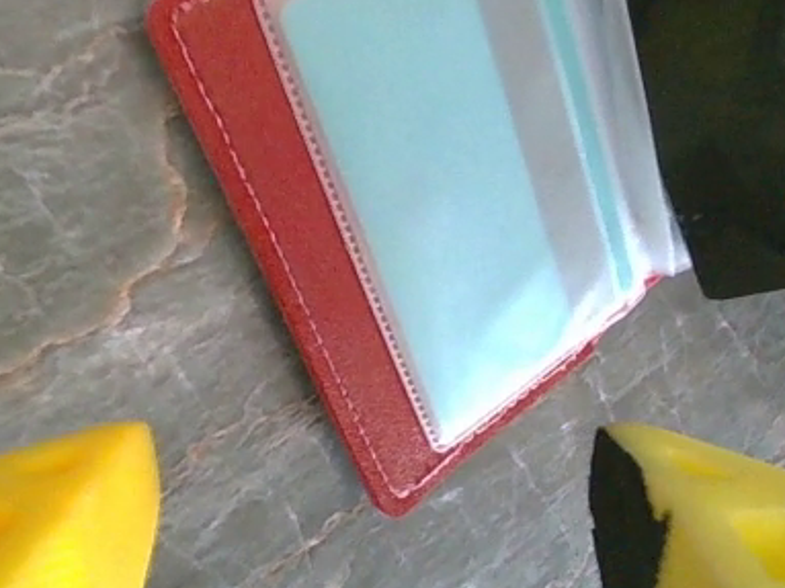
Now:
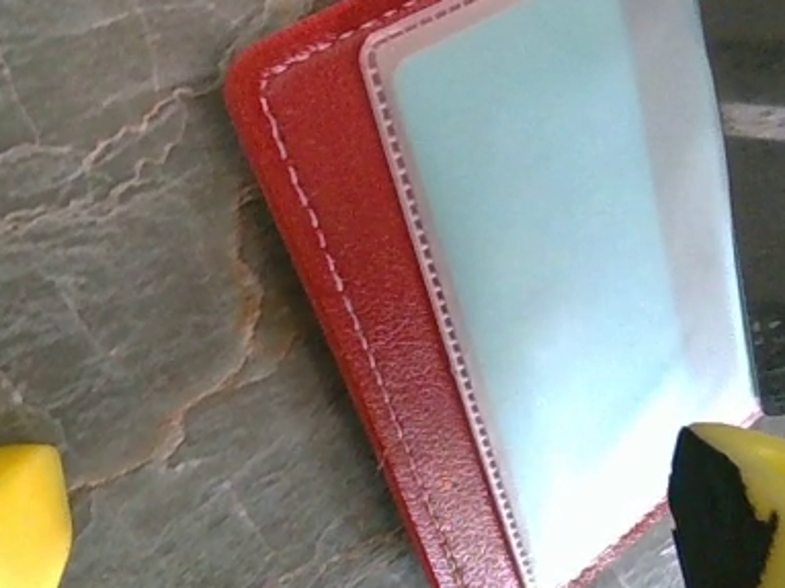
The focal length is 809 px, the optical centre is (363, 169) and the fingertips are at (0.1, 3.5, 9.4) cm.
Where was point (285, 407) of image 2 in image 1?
[211, 286]
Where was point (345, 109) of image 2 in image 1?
[243, 39]
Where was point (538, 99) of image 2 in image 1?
[401, 35]
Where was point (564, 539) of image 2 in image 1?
[457, 405]
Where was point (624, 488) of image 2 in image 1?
[506, 363]
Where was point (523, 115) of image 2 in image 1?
[390, 48]
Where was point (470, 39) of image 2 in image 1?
out of view
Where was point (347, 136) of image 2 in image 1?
[246, 61]
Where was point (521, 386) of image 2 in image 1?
[411, 272]
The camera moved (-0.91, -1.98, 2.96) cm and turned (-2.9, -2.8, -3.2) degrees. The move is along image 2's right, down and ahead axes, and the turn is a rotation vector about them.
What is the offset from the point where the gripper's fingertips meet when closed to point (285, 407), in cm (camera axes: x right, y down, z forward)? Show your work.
Same point in image 1: (211, 286)
Lens distortion: small
Without the rotation = (211, 286) rotated by (2.9, 2.8, 3.2) degrees = (247, 236)
Parallax in y = 236 - 407 = -171 px
Pixels from centre = 236 - 169 = 67 px
Depth = (focal length * move down - pixels from centre * move ahead) / parallax = (809 * (-1.98) - 67 * 2.96) / (-171) = (-1601.82 - 198.32) / (-171) = -1800.14 / (-171) = 10.5 cm
Right of the camera = (x - centre x) * depth / focal length = (285 - 363) * 10.5 / 809 = -1.0 cm
Down from the camera = (y - centre y) * depth / focal length = (407 - 169) * 10.5 / 809 = 3.1 cm
From the fingertips = (right, down, depth) - fingertips = (-1.0, 3.1, 10.5) - (0.1, 3.5, 9.4) = (-1.1, -0.4, 1.1) cm
Would closing now pinch that exact spot? maybe
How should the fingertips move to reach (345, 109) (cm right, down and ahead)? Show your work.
Same point in image 1: (243, 39)
Lens distortion: small
Without the rotation = (243, 39) rotated by (2.9, 2.8, 3.2) degrees = (291, -8)
Parallax in y = -8 - 109 = -117 px
Pixels from centre = -8 - 169 = -177 px
Depth = (focal length * move down - pixels from centre * move ahead) / parallax = (809 * (-1.98) - (-177) * 2.96) / (-117) = (-1601.82 - (-523.92)) / (-117) = -1077.9 / (-117) = 9.2 cm
Right of the camera = (x - centre x) * depth / focal length = (345 - 363) * 9.2 / 809 = -0.2 cm
Down from the camera = (y - centre y) * depth / focal length = (109 - 169) * 9.2 / 809 = -0.7 cm
From the fingertips = (right, down, depth) - fingertips = (-0.2, -0.7, 9.2) - (0.1, 3.5, 9.4) = (-0.3, -4.2, -0.2) cm
Would closing now pinch that exact spot? no
